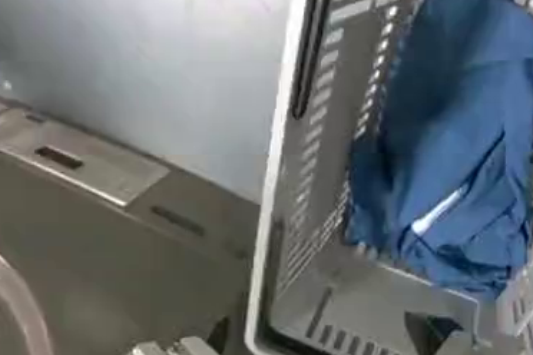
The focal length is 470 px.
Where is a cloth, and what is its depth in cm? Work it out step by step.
Pixel: (457, 135)
Endpoints: (409, 267), (528, 12)
Size in pixels = sqrt((528 - 409)**2 + (267 - 12)**2) = 281 px
Real size ~ 28.9 cm
Depth = focal length * real size / size in pixels = 470 * 28.9 / 281 = 48.3 cm
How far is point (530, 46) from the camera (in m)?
0.403
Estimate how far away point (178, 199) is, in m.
0.640
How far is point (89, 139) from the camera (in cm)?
69.3
